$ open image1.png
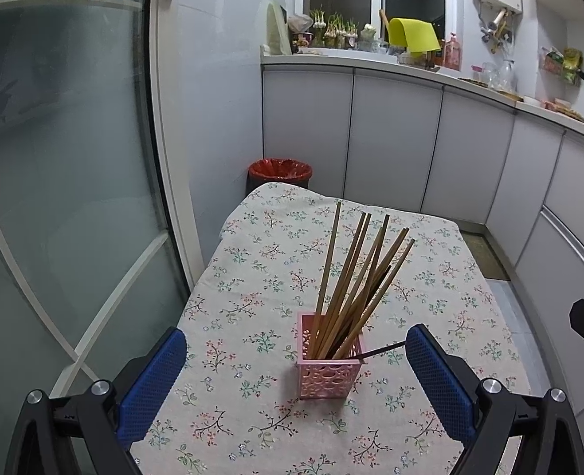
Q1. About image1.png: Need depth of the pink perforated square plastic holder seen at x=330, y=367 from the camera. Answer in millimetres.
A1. 268 millimeters.

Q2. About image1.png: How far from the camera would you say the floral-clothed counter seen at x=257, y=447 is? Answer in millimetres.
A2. 254 millimeters.

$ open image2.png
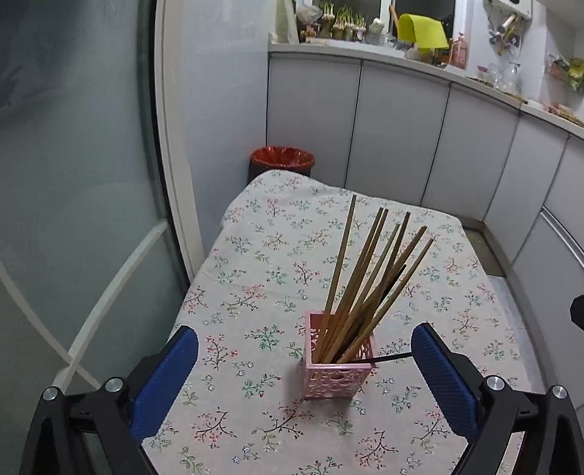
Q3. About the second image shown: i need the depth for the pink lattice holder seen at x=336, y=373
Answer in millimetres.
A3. 248 millimeters.

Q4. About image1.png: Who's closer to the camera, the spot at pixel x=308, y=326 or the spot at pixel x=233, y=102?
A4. The spot at pixel x=308, y=326.

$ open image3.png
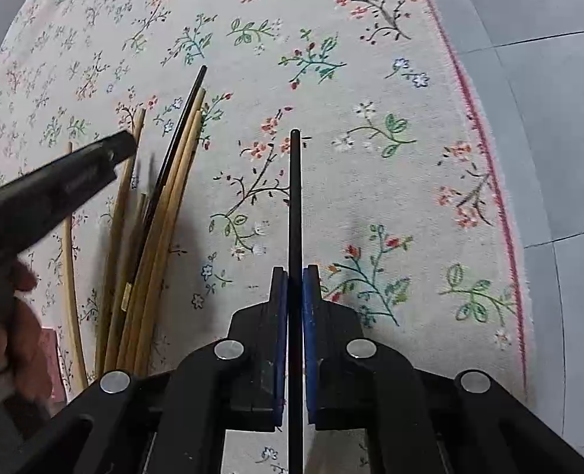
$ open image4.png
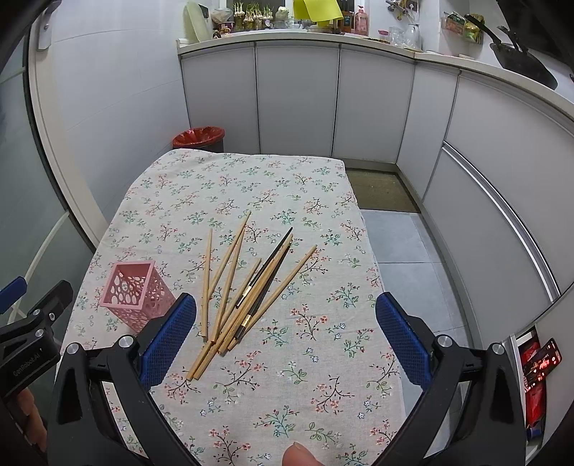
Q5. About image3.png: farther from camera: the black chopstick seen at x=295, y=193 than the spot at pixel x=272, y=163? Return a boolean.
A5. False

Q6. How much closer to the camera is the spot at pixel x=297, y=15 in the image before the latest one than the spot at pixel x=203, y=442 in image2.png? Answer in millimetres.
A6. 31 millimeters.

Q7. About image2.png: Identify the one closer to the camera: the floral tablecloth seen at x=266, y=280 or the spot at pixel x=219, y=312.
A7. The spot at pixel x=219, y=312.

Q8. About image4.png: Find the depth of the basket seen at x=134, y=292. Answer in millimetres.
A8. 286 millimeters.

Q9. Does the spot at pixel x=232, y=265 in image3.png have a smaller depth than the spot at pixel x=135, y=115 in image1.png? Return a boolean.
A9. True

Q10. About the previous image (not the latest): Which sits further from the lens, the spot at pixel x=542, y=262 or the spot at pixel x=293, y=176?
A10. The spot at pixel x=542, y=262.

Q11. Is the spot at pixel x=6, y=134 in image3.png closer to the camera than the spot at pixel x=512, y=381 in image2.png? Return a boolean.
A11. False

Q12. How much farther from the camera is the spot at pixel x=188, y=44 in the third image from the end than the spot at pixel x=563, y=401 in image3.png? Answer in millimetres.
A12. 114 millimeters.

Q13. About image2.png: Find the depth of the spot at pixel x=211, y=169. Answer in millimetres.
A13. 752 millimeters.

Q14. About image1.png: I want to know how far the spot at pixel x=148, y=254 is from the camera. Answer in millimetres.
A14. 368 millimeters.

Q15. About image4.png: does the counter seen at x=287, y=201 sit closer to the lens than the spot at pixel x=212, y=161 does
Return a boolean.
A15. True

